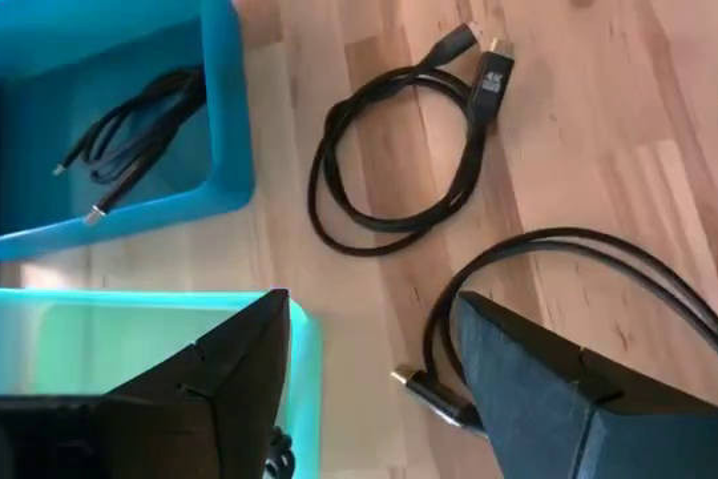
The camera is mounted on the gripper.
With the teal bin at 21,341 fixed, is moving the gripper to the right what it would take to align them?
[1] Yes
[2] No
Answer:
2
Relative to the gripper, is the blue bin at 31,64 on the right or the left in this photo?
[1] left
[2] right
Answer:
1
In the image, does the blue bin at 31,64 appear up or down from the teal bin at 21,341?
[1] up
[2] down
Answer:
1
